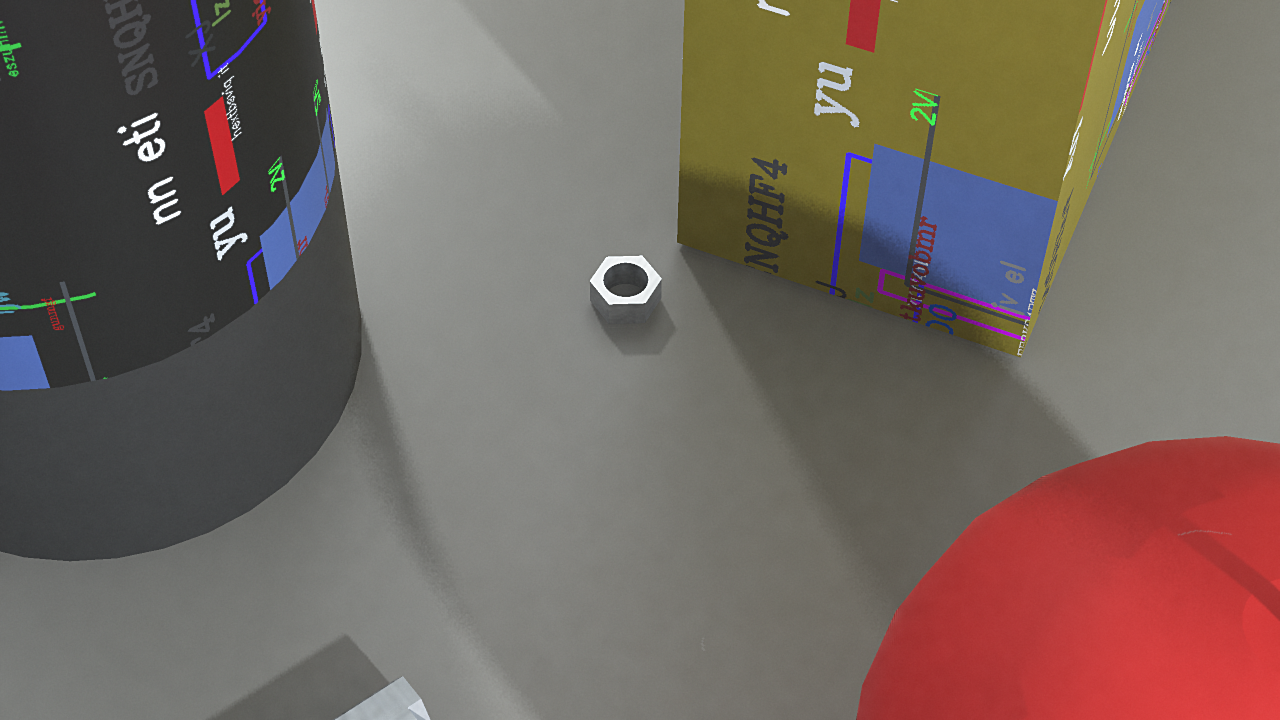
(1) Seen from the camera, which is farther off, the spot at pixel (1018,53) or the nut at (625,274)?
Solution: nut at (625,274)
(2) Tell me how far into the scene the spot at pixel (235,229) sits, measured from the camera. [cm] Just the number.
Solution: 26.8
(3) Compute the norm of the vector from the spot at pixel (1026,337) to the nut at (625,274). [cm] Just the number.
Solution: 6.2
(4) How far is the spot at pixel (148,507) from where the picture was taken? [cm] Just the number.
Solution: 29.6
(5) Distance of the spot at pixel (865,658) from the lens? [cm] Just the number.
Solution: 29.4
